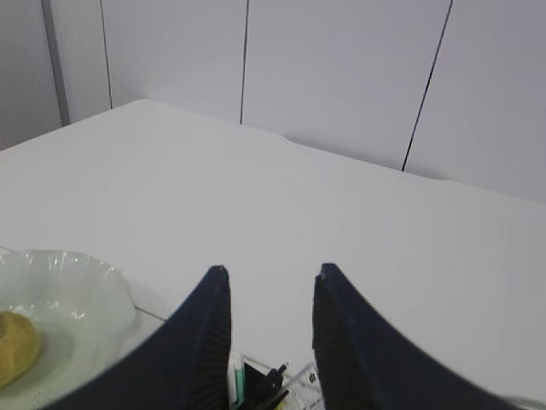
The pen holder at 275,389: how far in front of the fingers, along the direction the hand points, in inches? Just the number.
5.0
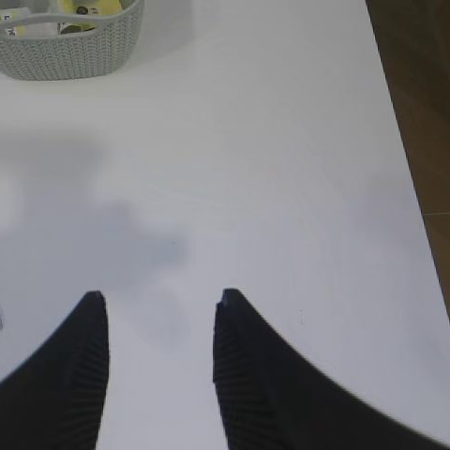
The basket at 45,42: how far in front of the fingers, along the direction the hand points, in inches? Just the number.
10.5
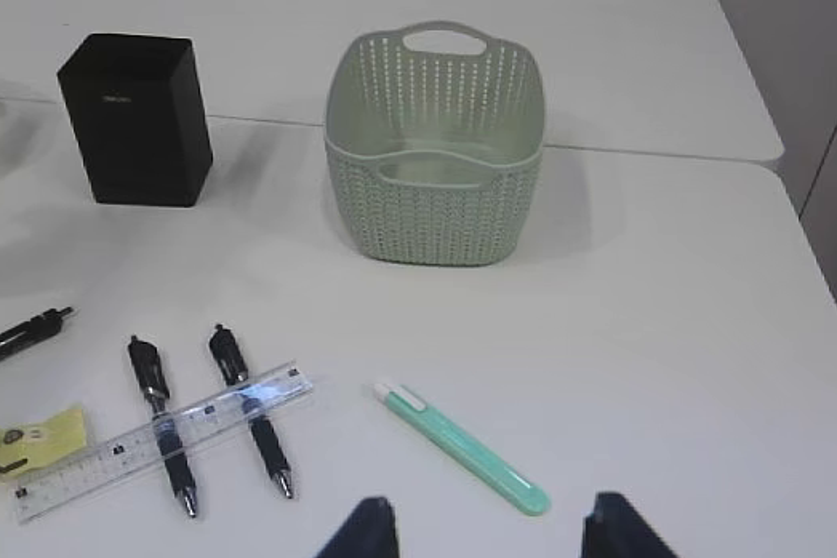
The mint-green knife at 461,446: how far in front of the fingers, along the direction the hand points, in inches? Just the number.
11.2
